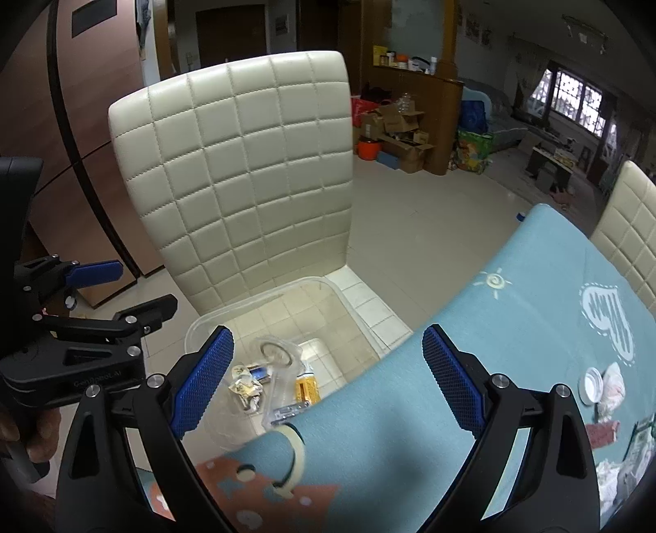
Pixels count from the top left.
- the spot at (172,176) depth value (centimeters): 30.0
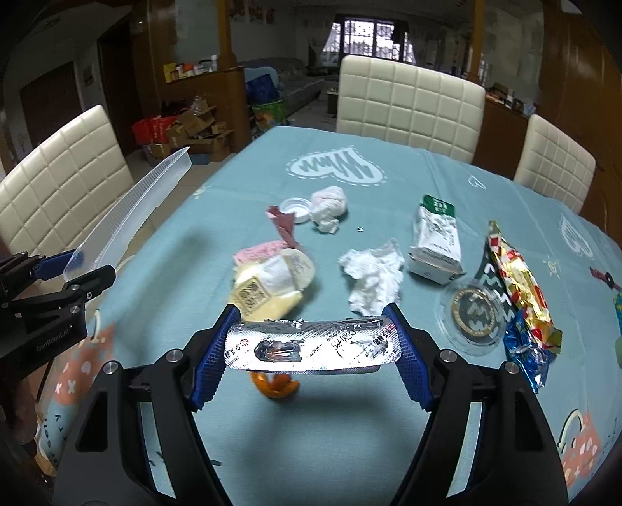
- the spot at (128,128) depth value (centimeters): 223.5
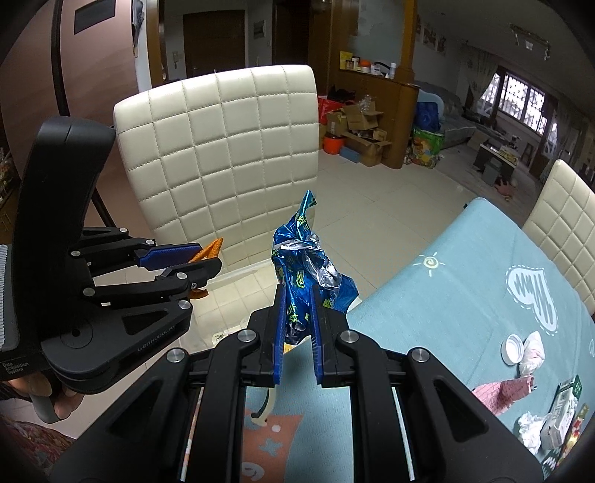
- the spot at (277,128) depth value (centimeters): 40.5
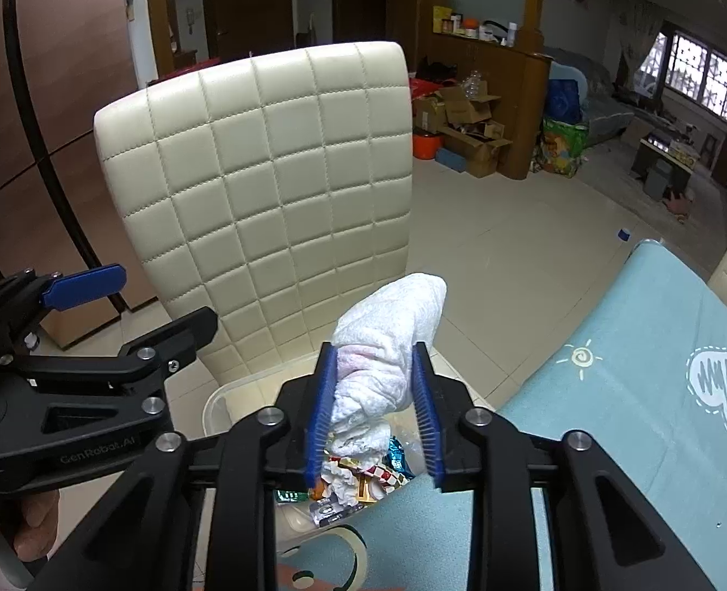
- the spot at (604,276) depth value (centimeters): 136.8
